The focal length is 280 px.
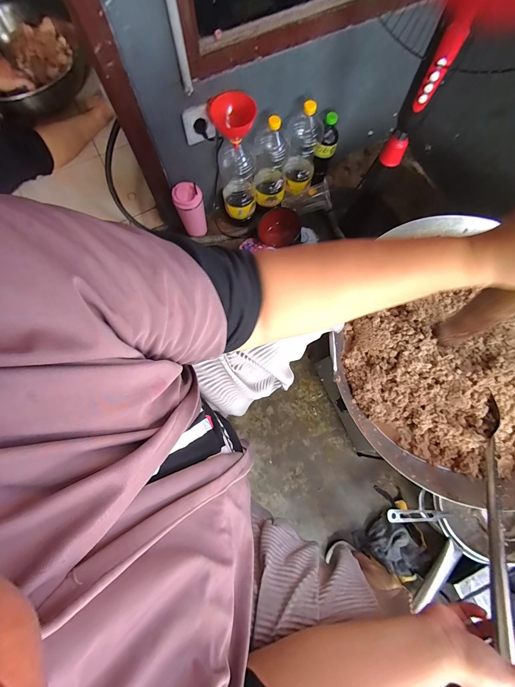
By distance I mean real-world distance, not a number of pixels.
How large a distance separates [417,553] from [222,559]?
0.767m

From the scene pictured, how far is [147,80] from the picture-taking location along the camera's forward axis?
568 mm

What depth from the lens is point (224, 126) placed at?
0.679 meters

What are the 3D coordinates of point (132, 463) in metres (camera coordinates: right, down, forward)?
(-0.072, 0.069, 0.163)

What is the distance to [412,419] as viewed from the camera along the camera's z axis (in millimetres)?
596

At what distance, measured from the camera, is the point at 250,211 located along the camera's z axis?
924mm

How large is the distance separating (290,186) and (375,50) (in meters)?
0.376

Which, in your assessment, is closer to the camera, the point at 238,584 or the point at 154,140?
the point at 238,584

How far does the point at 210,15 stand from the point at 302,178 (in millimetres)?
442

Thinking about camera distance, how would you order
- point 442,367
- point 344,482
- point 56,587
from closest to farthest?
point 56,587 → point 442,367 → point 344,482

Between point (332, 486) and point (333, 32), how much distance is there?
1.134 metres

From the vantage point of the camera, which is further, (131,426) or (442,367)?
(442,367)

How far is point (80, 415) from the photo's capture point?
0.145 meters

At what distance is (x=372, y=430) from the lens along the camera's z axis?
586mm

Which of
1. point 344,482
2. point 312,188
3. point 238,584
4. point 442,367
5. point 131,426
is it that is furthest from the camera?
point 312,188

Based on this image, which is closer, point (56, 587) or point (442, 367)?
point (56, 587)

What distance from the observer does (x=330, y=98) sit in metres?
0.828

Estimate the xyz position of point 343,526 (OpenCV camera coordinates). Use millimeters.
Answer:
(233, 499, 769)

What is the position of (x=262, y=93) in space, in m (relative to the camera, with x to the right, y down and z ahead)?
(0.012, -0.625, 0.707)

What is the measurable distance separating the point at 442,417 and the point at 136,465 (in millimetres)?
620

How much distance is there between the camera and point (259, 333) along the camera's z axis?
1.003ft

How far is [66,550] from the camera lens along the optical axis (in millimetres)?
124

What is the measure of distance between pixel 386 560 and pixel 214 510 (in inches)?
28.48
